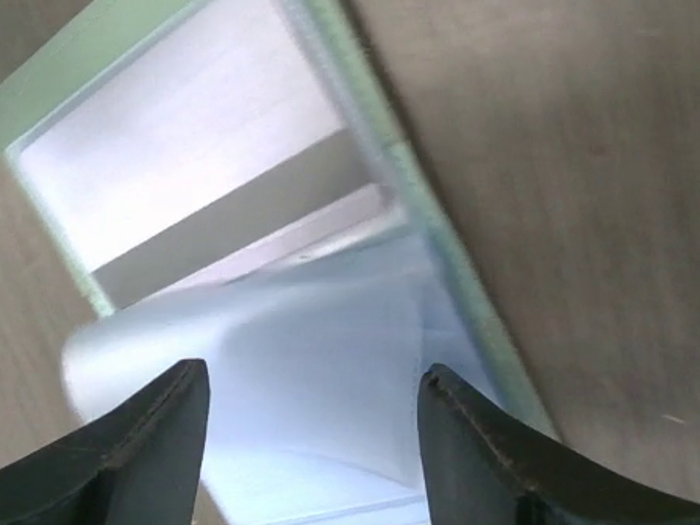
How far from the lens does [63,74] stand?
16.8 cm

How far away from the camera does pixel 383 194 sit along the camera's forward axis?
0.145 metres

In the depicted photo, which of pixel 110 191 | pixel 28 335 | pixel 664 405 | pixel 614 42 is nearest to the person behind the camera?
pixel 614 42

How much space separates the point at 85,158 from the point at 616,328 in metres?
0.133

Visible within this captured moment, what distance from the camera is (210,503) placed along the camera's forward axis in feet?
0.685

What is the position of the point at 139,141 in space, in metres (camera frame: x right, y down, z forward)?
(-0.050, -0.029, 0.161)

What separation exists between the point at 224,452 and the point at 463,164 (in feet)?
0.334

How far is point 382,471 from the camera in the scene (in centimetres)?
17.0

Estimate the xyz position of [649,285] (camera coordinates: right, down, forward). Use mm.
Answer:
(60, 5, 138)

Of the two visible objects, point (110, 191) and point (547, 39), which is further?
point (110, 191)

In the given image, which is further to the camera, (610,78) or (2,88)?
(2,88)

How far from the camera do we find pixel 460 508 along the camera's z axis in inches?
3.99

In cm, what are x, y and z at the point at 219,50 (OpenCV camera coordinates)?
(-2.8, -4.5, 14.6)

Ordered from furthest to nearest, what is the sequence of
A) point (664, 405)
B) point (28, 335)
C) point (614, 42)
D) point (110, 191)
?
point (28, 335) → point (110, 191) → point (664, 405) → point (614, 42)

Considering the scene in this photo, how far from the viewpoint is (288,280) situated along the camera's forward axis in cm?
15.8

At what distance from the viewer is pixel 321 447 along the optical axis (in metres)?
0.173

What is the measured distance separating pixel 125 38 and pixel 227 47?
1.15 inches

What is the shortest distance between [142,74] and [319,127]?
4.6cm

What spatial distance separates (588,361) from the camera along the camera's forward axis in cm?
14.8

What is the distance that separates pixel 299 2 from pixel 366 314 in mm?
68

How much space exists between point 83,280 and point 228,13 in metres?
0.090

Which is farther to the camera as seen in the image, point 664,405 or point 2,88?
point 2,88

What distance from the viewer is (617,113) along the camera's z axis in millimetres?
129
